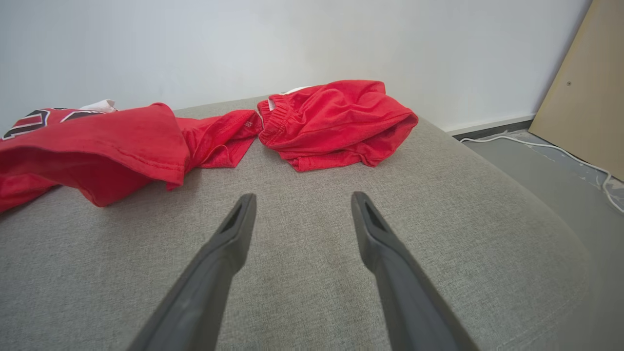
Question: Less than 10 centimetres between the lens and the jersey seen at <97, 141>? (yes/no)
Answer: No.

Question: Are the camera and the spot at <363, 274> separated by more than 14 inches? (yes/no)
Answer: No.

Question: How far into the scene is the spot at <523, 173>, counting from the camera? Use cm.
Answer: ~72.6 centimetres.

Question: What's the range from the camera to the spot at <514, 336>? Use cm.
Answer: ~14.3 centimetres.

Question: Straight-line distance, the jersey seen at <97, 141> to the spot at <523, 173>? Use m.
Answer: ~0.989 metres.

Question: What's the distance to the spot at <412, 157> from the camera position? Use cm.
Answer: ~26.8 centimetres.

